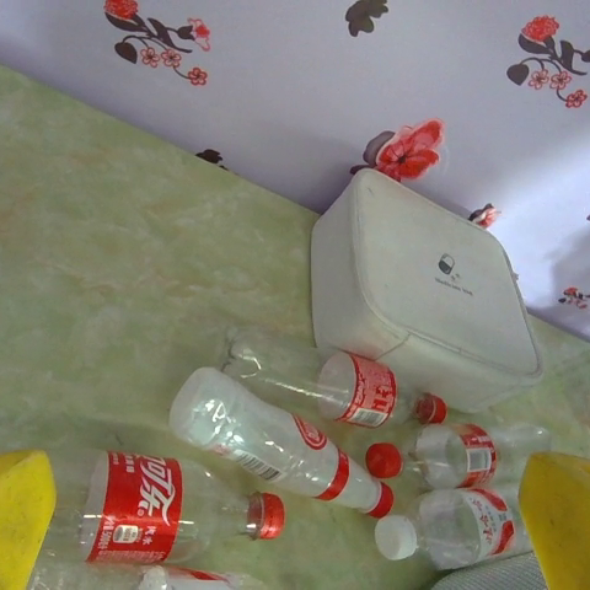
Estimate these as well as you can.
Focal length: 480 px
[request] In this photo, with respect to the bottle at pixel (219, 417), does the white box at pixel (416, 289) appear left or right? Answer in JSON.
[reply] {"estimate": "right"}
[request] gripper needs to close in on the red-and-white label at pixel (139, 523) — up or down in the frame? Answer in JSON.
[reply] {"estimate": "down"}
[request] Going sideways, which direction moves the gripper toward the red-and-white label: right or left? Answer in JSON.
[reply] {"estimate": "left"}
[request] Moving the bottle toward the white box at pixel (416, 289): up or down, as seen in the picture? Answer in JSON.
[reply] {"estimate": "up"}
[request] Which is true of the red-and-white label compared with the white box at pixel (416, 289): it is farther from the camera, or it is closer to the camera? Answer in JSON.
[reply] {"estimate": "closer"}
